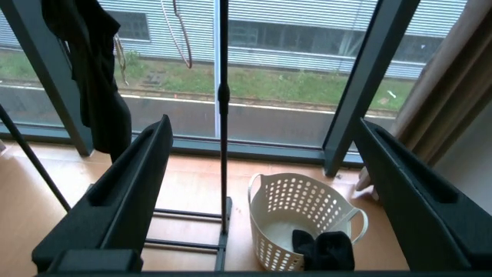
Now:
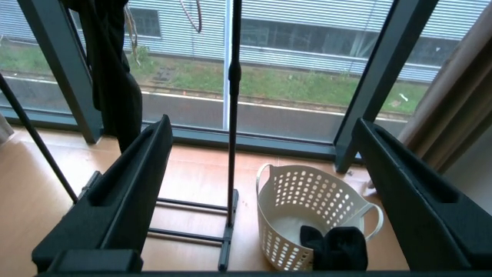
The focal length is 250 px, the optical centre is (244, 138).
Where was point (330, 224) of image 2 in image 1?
[321, 227]
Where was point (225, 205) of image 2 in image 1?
[219, 213]
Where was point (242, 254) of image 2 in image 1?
[237, 259]
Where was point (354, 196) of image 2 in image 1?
[341, 201]
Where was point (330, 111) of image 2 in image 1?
[321, 110]
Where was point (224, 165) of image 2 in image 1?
[216, 173]
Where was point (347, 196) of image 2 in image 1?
[334, 201]
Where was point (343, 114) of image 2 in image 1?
[333, 113]
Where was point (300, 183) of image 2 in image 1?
[290, 190]
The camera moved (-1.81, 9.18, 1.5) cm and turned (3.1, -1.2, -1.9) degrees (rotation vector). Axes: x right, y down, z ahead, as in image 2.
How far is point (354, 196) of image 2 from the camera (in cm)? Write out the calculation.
Same point in image 1: (341, 201)
Lens distortion: small
With the camera's turn undone = (341, 201) rotated by (-3.1, 1.2, 1.9) degrees = (346, 220)
Disparity in y = 220 − 196 = 24 px
Pixels from centre = 220 − 138 = 82 px
Depth = (focal length × move down − pixels from centre × move ahead) ÷ disparity = (250 × 9.18 − 82 × 1.5) ÷ 24 = (2295 − 123) ÷ 24 = 2172 ÷ 24 = 90.5 cm
